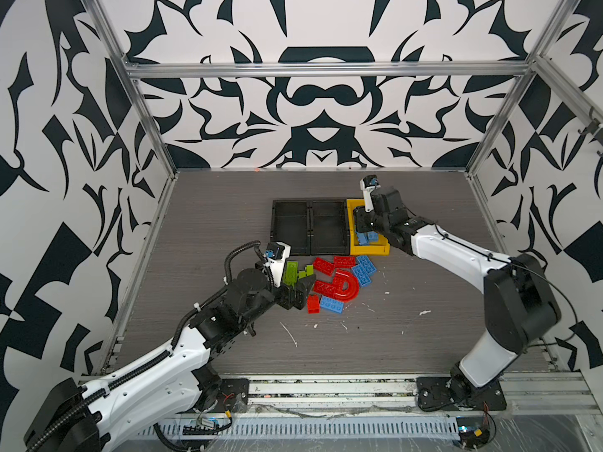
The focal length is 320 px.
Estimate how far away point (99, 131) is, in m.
0.861
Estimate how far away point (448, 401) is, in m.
0.745
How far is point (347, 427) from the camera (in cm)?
71.8
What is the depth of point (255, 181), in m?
1.244
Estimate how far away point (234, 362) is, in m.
0.815
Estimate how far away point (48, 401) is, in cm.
42.9
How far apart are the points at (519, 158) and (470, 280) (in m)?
0.681
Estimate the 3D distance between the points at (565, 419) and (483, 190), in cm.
75.4
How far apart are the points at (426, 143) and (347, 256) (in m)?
0.560
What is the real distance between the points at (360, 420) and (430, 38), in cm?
100.6
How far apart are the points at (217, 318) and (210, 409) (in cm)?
28.7
